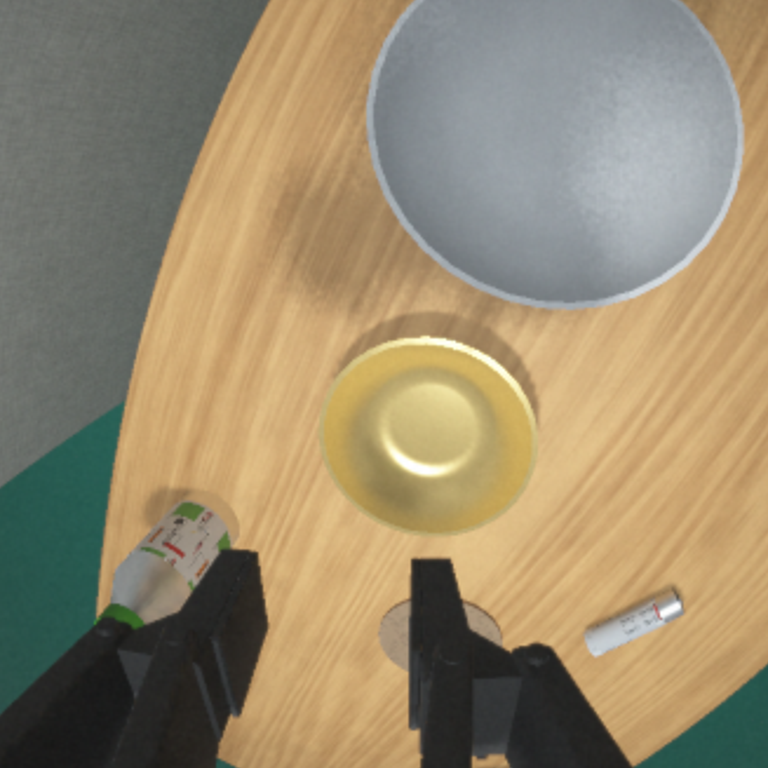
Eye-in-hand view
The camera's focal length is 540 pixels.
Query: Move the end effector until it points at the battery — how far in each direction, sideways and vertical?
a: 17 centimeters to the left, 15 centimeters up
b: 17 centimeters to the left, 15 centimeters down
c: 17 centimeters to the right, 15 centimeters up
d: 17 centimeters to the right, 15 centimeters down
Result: d
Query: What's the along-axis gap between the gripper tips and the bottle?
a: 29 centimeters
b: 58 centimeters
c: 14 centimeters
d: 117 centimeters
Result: c
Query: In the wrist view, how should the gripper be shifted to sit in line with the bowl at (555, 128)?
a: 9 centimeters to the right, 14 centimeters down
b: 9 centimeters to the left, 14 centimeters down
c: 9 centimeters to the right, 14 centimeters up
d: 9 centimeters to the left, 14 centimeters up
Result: c
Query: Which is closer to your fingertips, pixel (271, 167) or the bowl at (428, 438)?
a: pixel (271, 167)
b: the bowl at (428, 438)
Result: b
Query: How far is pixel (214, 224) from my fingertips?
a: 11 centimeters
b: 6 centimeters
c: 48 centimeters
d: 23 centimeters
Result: d
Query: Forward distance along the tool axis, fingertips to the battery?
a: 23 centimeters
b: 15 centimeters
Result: b
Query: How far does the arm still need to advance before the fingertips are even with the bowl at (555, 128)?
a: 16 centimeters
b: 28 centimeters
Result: a
